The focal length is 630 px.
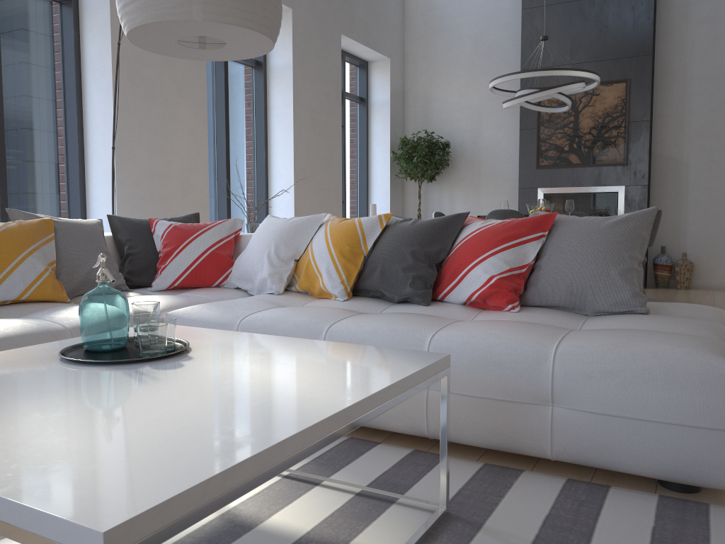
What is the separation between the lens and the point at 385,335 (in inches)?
86.6

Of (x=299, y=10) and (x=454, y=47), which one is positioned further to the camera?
(x=454, y=47)

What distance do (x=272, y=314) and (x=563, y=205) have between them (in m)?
5.99

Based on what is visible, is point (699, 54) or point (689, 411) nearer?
point (689, 411)

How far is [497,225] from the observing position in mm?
2710

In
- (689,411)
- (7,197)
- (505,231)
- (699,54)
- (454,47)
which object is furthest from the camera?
(454,47)

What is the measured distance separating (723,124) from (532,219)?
5.76m

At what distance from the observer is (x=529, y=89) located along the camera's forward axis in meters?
5.74

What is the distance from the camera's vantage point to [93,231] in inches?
129

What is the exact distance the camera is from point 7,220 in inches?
170

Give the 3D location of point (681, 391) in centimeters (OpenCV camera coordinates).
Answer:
(88, 33, 173)

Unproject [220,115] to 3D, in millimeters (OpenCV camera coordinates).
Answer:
(-1408, -1555, 6226)

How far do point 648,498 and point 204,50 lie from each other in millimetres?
2184

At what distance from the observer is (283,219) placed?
3.30 metres

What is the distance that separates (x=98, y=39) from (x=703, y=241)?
21.7ft

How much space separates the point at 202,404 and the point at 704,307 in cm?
223

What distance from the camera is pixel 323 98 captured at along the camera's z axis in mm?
7129

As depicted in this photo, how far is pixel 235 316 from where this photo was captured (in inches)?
101

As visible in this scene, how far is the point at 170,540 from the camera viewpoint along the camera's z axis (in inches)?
61.0

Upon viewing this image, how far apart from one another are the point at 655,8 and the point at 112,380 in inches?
305

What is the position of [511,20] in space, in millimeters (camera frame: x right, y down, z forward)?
(1939, -3265, 8168)

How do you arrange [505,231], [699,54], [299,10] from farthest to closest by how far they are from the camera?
[699,54] → [299,10] → [505,231]

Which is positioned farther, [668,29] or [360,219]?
[668,29]
